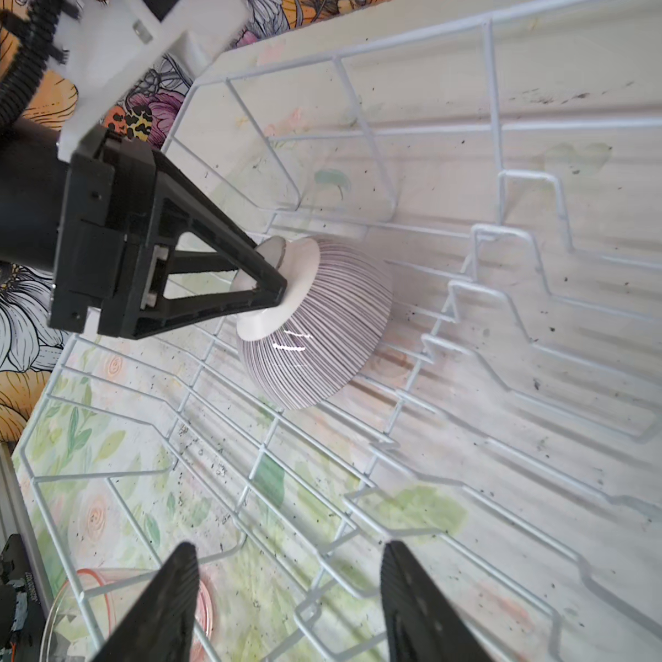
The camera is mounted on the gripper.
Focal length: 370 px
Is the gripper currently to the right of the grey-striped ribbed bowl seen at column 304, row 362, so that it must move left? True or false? False
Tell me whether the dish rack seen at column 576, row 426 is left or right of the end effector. right
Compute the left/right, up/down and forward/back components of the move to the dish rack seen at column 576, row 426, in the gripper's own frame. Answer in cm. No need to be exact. Right by 15 cm, down by 3 cm, forward by 9 cm.
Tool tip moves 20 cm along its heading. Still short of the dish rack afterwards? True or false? False
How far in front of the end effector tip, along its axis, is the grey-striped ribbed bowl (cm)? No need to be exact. Approx. 11 cm.
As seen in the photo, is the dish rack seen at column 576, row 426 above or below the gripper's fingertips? Above.
